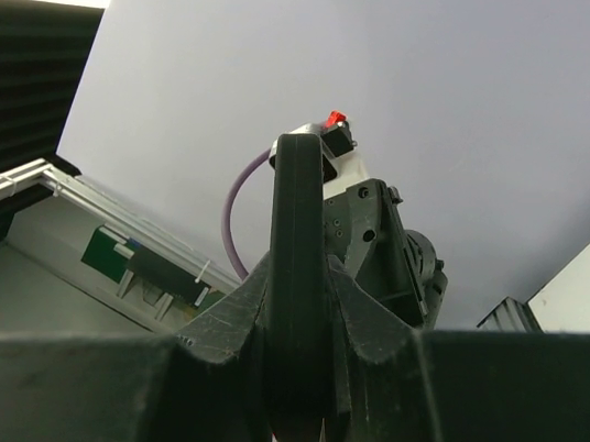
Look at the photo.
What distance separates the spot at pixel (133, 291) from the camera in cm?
290.3cm from the camera.

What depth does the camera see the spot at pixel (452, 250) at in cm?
Depth: 80.2cm.

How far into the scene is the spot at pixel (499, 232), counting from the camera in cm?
Somewhere near 77.3cm.

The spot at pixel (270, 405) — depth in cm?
It's about 8.7cm away.

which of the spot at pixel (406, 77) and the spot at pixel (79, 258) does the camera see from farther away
The spot at pixel (79, 258) is deeper.

